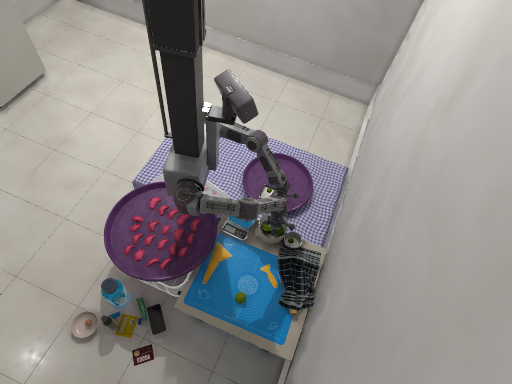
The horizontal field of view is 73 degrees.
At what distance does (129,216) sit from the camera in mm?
1816

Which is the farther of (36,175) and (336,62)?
(336,62)

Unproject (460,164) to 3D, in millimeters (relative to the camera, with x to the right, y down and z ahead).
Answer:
(399, -54, 670)

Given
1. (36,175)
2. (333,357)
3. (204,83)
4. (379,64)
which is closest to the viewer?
(333,357)

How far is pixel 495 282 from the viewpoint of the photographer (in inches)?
16.91

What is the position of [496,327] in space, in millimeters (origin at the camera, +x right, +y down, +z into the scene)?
(277, 156, 396)

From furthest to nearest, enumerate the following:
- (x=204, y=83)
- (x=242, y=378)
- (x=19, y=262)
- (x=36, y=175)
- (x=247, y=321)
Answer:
(x=204, y=83)
(x=36, y=175)
(x=19, y=262)
(x=242, y=378)
(x=247, y=321)

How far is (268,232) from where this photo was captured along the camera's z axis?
1870 mm

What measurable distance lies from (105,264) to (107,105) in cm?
129.2

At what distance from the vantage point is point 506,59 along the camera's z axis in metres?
0.66

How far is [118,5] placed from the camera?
3157mm

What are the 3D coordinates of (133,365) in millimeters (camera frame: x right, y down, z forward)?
(-616, 873, 1728)

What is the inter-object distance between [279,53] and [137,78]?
1.20 meters

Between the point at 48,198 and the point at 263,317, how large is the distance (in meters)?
1.55

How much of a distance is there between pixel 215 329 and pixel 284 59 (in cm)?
220.0

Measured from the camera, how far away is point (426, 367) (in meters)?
0.50

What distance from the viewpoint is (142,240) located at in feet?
5.75

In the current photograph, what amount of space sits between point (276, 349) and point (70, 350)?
1044 millimetres

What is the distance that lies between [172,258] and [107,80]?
1811mm

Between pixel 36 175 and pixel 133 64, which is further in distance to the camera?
pixel 133 64

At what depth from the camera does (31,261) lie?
6.390 ft

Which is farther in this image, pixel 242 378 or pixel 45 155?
pixel 45 155

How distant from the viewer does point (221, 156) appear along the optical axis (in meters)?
2.37
